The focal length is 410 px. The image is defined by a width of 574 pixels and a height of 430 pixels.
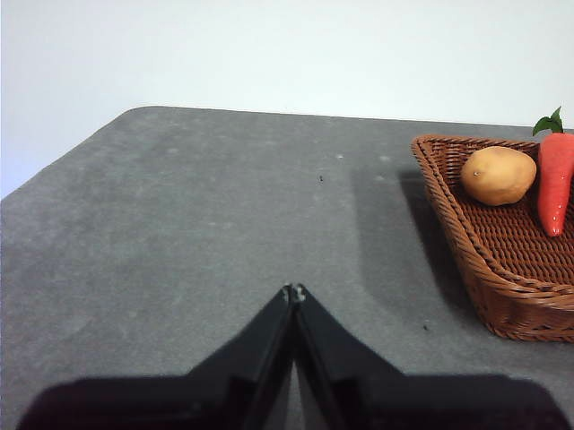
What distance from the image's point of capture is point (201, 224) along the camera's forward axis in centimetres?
40.5

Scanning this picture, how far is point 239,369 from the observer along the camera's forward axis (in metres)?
0.080

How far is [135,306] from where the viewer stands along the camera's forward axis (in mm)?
304

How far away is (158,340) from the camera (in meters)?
0.278

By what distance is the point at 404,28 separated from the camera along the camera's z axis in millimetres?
665

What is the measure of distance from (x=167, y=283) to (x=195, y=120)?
0.425m

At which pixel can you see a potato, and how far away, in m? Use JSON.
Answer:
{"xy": [500, 174], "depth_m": 0.408}

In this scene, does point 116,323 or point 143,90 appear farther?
point 143,90

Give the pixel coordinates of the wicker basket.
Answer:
(489, 251)

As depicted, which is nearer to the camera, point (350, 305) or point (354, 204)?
point (350, 305)

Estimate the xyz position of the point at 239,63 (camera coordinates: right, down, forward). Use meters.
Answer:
(-0.092, -0.261, 0.698)

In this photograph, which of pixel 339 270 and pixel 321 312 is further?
pixel 339 270

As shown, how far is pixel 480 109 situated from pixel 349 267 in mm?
526

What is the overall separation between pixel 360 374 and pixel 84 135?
828 millimetres

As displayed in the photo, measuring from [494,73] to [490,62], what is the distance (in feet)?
0.074

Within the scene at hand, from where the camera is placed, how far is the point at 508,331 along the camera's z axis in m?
0.290

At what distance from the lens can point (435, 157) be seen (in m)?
0.483

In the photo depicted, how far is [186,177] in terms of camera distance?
0.494 meters

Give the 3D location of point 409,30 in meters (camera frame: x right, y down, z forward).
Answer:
(0.188, -0.302, 0.667)

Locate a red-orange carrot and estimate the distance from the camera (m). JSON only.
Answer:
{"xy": [556, 178], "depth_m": 0.418}
